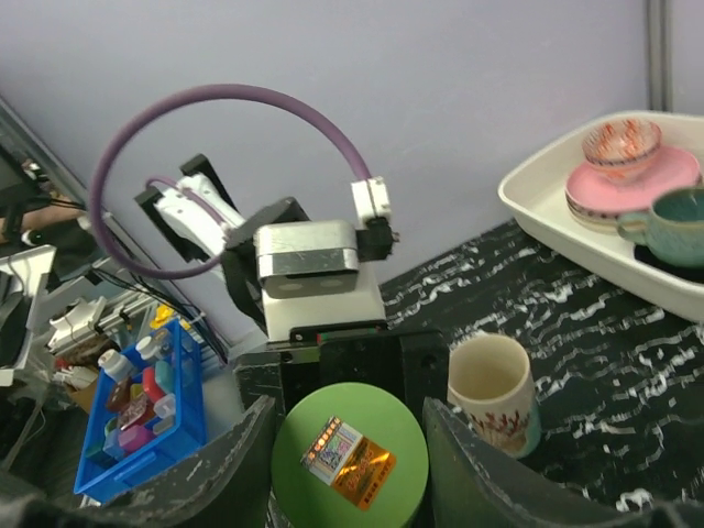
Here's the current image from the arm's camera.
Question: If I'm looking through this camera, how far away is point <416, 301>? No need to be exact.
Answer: 0.69 m

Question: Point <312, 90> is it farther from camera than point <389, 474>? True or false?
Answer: True

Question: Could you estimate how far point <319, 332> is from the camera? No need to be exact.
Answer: 0.22 m

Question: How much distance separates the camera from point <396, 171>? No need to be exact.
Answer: 0.72 m

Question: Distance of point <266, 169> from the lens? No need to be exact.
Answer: 0.67 m

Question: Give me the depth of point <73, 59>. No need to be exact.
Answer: 0.52 m

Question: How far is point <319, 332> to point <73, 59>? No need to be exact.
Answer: 0.52 m

